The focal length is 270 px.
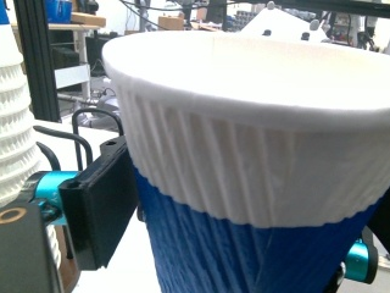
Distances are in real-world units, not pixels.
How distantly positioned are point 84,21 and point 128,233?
2434mm

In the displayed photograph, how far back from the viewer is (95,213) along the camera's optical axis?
0.070 meters

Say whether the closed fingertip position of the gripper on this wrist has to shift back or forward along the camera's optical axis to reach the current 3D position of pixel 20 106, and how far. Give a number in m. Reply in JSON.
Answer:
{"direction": "forward", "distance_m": 0.078}

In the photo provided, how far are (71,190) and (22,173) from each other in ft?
0.534

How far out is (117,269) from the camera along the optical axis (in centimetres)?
28.2

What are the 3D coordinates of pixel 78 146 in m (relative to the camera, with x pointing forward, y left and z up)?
(0.366, 0.154, 0.001)

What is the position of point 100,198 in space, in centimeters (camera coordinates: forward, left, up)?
(7.1, 2.4, -1.4)

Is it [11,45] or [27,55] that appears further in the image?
[27,55]

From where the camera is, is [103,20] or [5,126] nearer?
[5,126]

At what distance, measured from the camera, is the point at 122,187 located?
0.265ft

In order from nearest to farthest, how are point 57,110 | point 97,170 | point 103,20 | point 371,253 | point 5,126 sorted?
point 97,170
point 371,253
point 5,126
point 57,110
point 103,20

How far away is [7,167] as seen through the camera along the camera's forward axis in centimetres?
18.9

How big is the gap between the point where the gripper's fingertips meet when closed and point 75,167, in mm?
405

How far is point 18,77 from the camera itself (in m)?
0.189

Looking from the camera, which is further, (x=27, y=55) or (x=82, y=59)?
(x=82, y=59)

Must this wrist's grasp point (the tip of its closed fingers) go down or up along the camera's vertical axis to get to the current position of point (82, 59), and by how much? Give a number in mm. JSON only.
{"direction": "up", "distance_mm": 848}

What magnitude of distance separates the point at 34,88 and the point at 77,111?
1089 mm

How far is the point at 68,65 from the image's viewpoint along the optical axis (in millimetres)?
2459

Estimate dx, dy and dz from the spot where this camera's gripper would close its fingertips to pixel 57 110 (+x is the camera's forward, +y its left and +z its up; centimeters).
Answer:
(122.2, 67.7, 18.1)

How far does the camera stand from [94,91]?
115.43 inches

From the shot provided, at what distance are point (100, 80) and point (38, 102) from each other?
2.188m

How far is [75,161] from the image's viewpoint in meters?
0.473

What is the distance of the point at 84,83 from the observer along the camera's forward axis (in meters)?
2.624

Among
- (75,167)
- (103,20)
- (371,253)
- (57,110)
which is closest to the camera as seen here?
(371,253)

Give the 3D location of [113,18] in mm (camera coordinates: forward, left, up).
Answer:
(3693, 1093, 1735)

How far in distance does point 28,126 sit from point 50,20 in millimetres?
2180

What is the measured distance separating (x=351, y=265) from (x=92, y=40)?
3.840 metres
